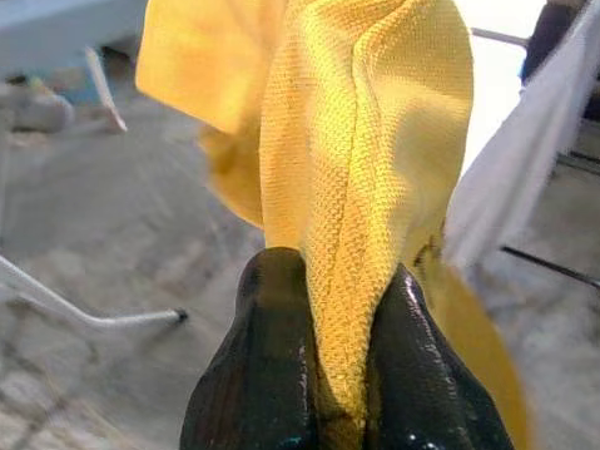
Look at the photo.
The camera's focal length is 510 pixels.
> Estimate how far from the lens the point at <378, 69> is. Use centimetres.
10.6 cm
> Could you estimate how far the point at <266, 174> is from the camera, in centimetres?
12.1 cm
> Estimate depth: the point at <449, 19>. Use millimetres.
120 mm
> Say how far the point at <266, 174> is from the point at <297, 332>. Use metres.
0.064 m
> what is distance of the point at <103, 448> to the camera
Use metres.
0.839 m
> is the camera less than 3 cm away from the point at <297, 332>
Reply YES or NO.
NO
